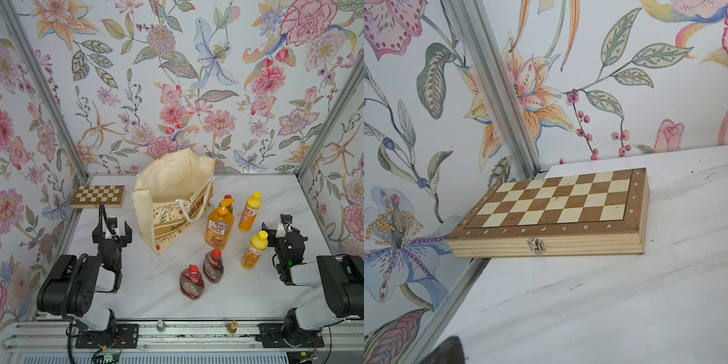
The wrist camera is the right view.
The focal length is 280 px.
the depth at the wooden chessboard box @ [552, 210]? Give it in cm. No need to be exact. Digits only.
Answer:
34
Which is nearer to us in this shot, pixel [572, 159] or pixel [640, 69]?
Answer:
pixel [640, 69]
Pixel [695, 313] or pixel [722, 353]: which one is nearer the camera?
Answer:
pixel [722, 353]
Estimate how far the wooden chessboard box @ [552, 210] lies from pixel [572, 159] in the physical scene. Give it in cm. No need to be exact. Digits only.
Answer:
23
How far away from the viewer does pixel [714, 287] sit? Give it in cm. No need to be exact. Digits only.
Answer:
21
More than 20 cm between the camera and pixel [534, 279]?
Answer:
Yes
